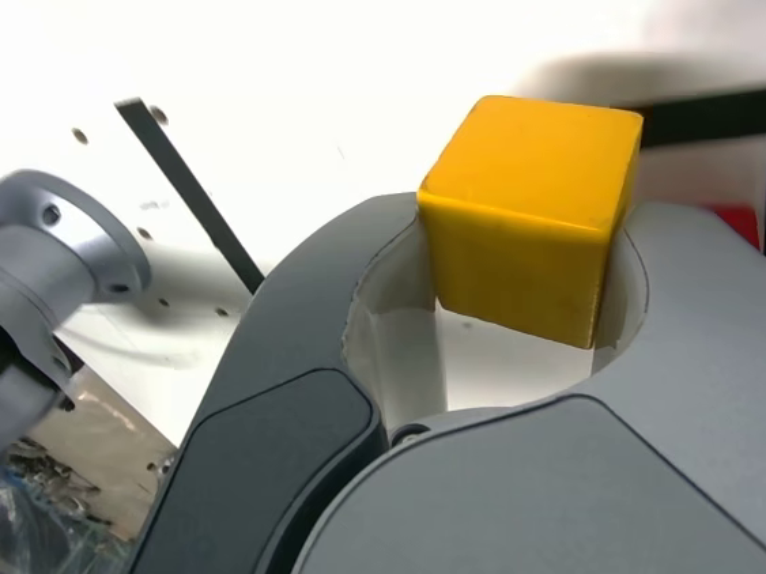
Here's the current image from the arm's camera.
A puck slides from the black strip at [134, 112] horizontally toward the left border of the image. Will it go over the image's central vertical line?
No.
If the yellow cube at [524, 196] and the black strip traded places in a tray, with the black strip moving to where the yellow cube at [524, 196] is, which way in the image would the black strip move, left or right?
Right.
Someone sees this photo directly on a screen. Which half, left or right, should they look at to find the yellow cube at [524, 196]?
Right.
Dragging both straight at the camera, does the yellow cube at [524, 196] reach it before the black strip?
Yes.
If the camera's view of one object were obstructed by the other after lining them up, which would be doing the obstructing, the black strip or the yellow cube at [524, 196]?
The yellow cube.
